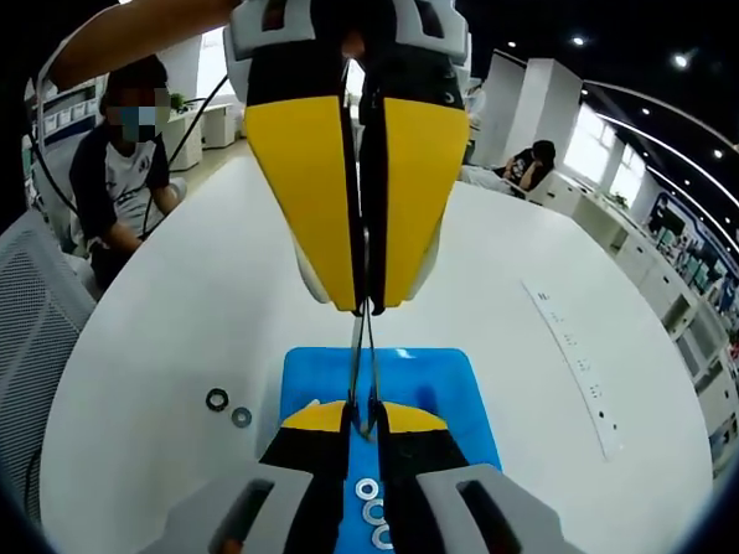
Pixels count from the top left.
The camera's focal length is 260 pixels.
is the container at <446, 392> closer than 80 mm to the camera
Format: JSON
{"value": false}
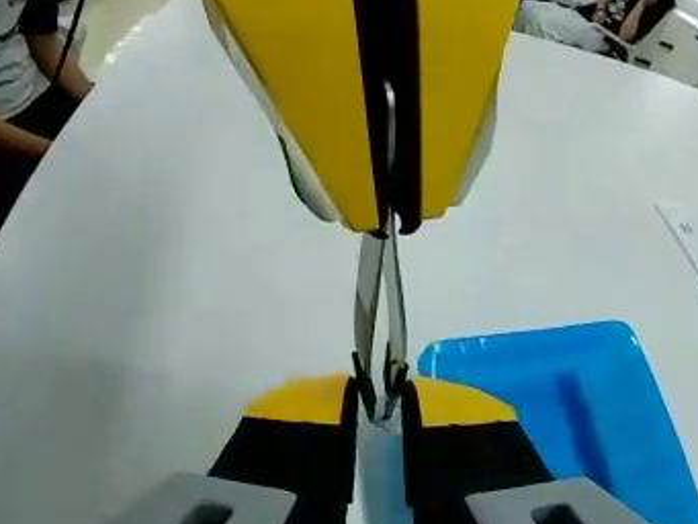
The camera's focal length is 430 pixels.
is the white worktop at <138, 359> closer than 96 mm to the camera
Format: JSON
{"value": false}
